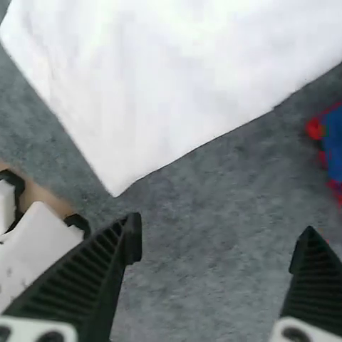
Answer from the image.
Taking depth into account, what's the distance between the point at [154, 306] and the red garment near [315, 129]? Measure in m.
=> 0.184
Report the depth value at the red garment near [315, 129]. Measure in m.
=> 0.189
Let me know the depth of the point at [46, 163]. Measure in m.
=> 0.208
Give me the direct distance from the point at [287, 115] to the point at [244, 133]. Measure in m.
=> 0.027
